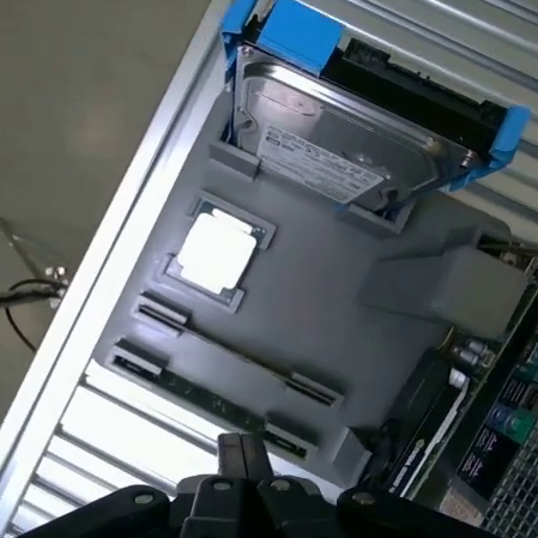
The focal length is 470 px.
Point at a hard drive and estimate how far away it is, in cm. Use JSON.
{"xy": [366, 132], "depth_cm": 18.1}
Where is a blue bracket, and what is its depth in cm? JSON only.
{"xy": [298, 34], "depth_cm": 16.5}
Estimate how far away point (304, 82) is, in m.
0.172
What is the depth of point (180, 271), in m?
0.311
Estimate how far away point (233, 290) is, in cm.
30.8
